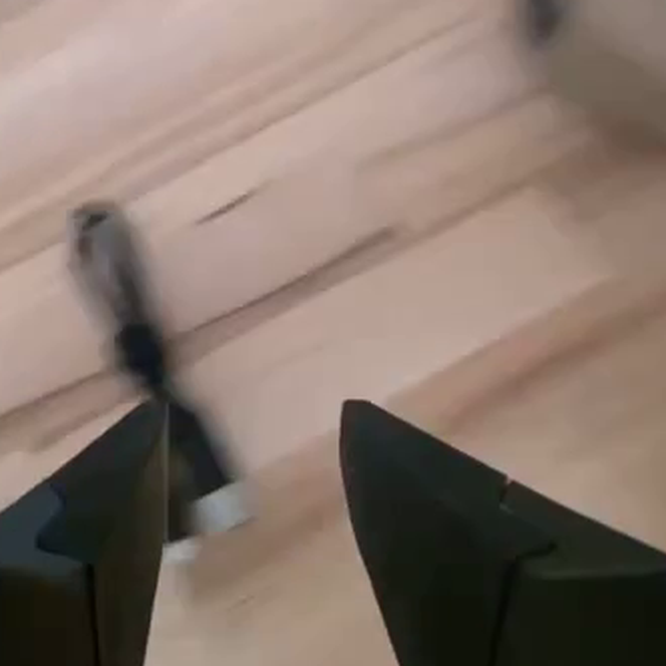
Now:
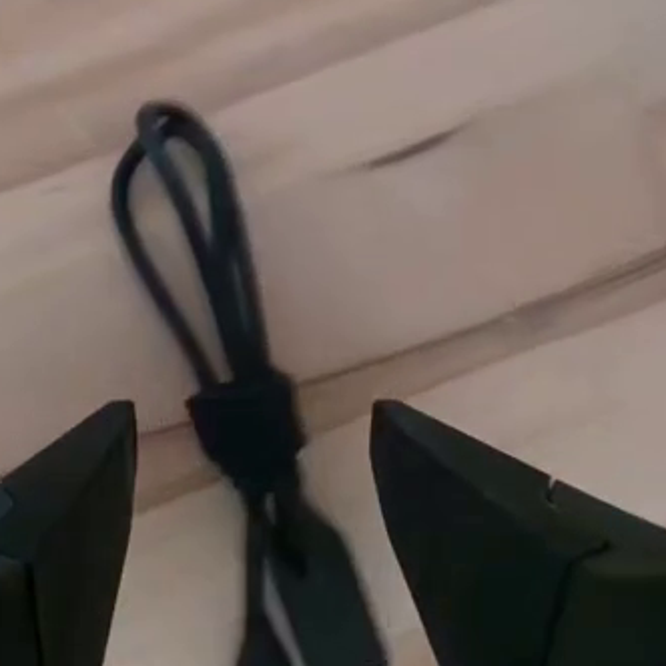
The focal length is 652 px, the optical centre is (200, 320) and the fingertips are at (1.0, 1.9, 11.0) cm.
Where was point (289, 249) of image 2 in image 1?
[170, 265]
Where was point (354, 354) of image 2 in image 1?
[210, 314]
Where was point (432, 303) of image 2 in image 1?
[250, 282]
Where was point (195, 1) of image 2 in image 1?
[118, 152]
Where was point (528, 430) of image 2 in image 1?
[310, 347]
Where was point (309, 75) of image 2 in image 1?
[175, 177]
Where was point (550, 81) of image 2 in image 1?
[300, 161]
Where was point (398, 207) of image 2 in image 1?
[225, 238]
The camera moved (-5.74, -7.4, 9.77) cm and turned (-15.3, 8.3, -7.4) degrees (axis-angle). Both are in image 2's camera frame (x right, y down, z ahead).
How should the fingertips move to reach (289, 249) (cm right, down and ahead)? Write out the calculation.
Same point in image 1: (170, 265)
Lens distortion: small
With the camera's turn undone = (170, 265) rotated by (15.3, -8.3, 7.4) degrees = (89, 68)
Disparity in x = 89 - 289 = -200 px
Pixels from centre = 89 - 200 = -111 px
Depth = (focal length * move right - pixels from centre * move ahead) / disparity = (652 * (-5.74) - (-111) * 9.77) / (-200) = (-3742.48 - (-1084.47)) / (-200) = -2658.01 / (-200) = 13.3 cm
Right of the camera = (x - centre x) * depth / focal length = (289 - 200) * 13.3 / 652 = 1.8 cm
Down from the camera = (y - centre y) * depth / focal length = (249 - 320) * 13.3 / 652 = -1.4 cm
Offset = (right, down, depth) - fingertips = (1.8, -1.4, 13.3) - (1.0, 1.9, 11.0) = (0.8, -3.3, 2.3) cm
Is that point where the fingertips would close? no
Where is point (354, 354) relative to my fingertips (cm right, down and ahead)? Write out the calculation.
Same point in image 1: (210, 314)
Lens distortion: small
With the camera's turn undone = (210, 314) rotated by (15.3, -8.3, 7.4) degrees = (126, 130)
Disparity in x = 126 - 354 = -228 px
Pixels from centre = 126 - 200 = -74 px
Depth = (focal length * move right - pixels from centre * move ahead) / disparity = (652 * (-5.74) - (-74) * 9.77) / (-228) = (-3742.48 - (-722.98)) / (-228) = -3019.5 / (-228) = 13.2 cm
Right of the camera = (x - centre x) * depth / focal length = (354 - 200) * 13.2 / 652 = 3.1 cm
Down from the camera = (y - centre y) * depth / focal length = (354 - 320) * 13.2 / 652 = 0.7 cm
Offset = (right, down, depth) - fingertips = (3.1, 0.7, 13.2) - (1.0, 1.9, 11.0) = (2.1, -1.2, 2.2) cm
Is that point where the fingertips would close? no
